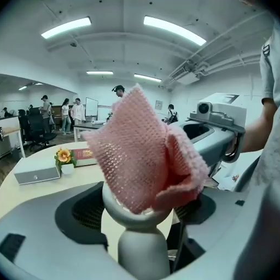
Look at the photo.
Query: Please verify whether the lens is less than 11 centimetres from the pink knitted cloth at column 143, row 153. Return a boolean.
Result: True
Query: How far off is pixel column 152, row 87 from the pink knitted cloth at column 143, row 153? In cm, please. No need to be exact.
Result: From the pink knitted cloth at column 143, row 153 to pixel column 152, row 87 it is 524 centimetres.
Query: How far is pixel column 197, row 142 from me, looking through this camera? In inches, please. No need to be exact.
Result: Along the camera's viewing axis, pixel column 197, row 142 is 4 inches out.
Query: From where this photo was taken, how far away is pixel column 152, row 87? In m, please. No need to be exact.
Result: Along the camera's viewing axis, pixel column 152, row 87 is 4.26 metres out.
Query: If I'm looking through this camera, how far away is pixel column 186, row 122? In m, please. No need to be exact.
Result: The distance between the lens and pixel column 186, row 122 is 0.14 metres.
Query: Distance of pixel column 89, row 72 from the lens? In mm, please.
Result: The camera sees pixel column 89, row 72 at a depth of 2698 millimetres.
